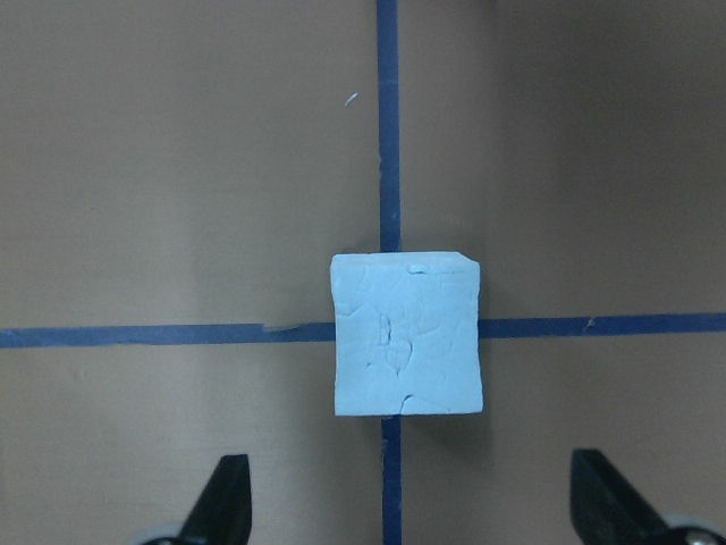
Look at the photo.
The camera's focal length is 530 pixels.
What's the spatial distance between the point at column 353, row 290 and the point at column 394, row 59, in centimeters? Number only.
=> 11.9
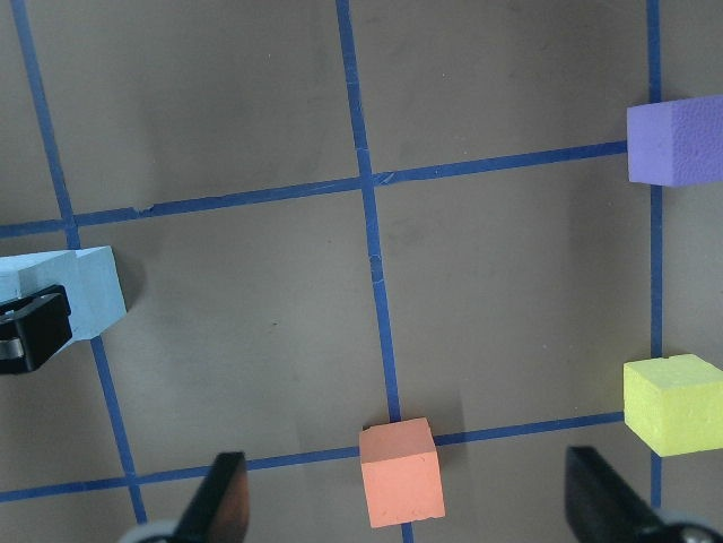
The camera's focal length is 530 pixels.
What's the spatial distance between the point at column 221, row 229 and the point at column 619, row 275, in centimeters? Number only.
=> 33.9
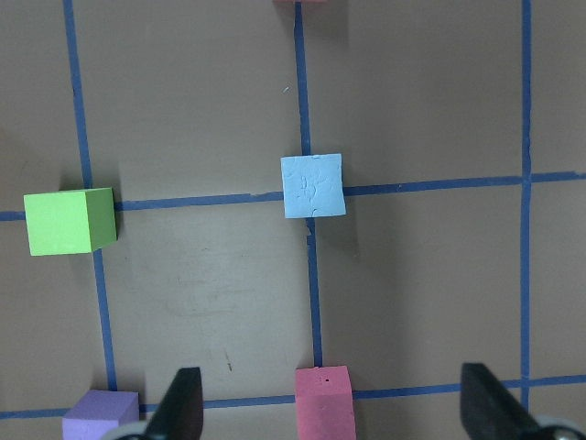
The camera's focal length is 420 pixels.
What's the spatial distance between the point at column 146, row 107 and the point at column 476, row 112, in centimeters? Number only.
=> 35.6
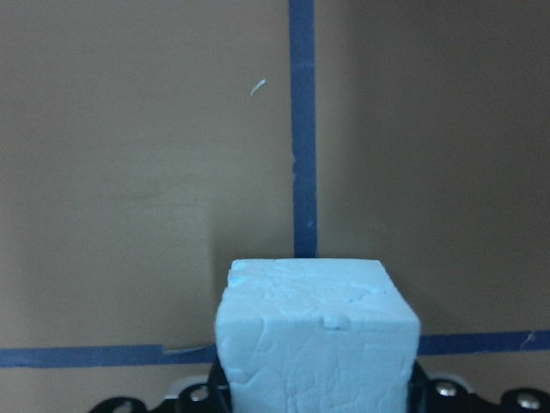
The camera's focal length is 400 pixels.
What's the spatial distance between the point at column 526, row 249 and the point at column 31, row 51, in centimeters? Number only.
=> 22.0
